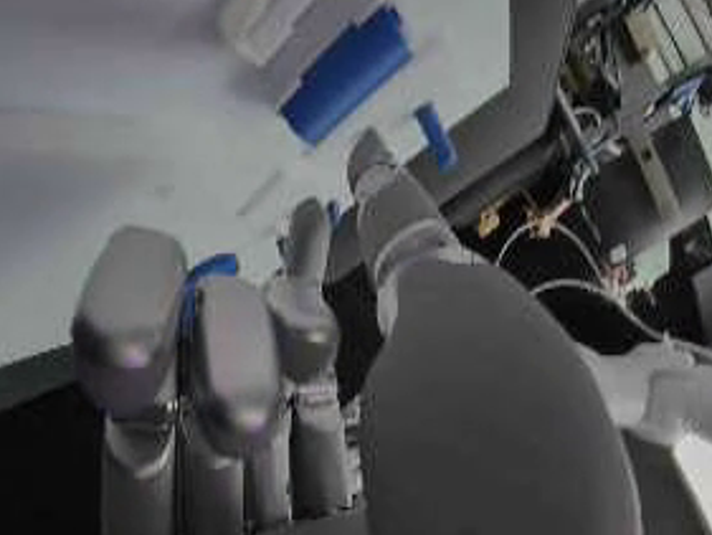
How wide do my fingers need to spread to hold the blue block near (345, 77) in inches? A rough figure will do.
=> 1 inch
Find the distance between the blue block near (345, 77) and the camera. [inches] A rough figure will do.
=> 5 inches
